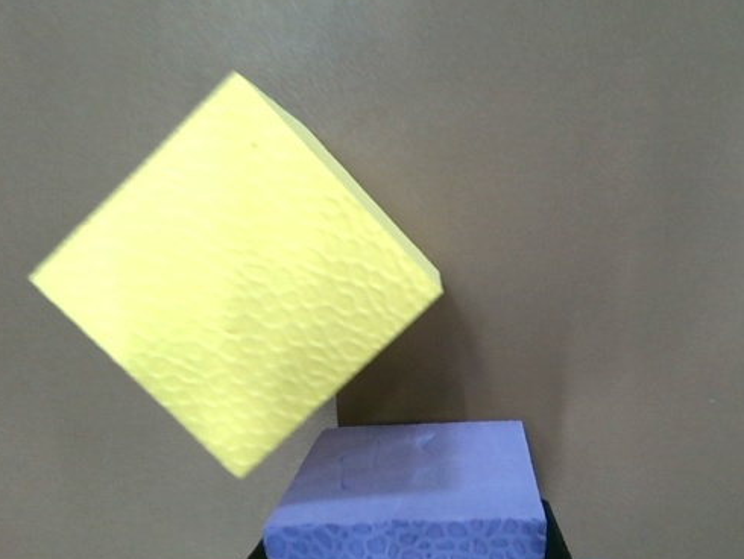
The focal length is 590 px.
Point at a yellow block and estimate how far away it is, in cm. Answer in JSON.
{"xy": [233, 310], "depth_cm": 12.1}
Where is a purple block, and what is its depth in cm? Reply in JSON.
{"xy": [406, 552], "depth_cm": 12.1}
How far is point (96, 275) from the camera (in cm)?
11.9
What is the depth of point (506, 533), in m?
0.121
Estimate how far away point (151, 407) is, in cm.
18.8
